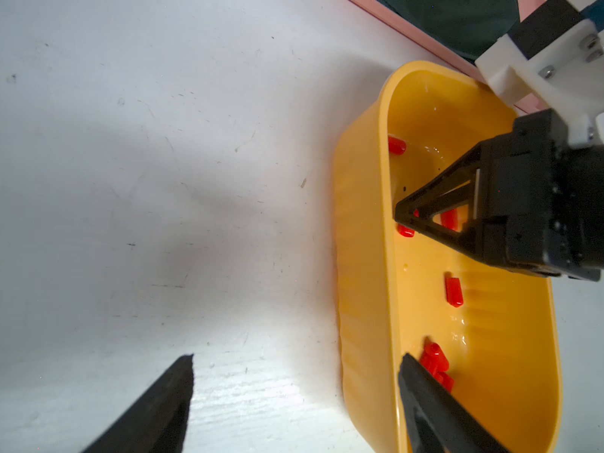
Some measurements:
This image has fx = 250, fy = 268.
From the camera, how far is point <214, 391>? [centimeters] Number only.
14.4

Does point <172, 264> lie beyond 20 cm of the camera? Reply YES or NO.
NO

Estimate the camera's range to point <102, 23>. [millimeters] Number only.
134

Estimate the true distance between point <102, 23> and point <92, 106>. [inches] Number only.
1.8

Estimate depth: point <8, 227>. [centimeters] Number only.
11.1

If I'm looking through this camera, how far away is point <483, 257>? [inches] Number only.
5.0

